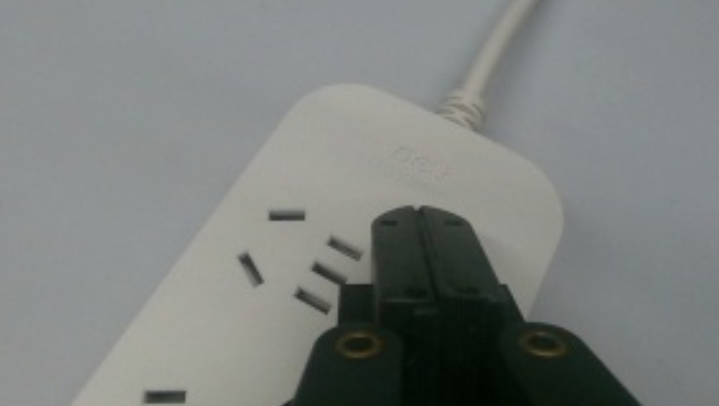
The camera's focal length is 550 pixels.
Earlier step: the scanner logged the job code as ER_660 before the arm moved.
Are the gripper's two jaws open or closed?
Closed together
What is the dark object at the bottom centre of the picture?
It is the robot's black gripper.
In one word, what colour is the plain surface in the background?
Grey
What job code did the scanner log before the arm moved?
The scanner logged the job code ER_660.
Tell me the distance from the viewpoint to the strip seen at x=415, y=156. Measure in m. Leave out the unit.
0.132
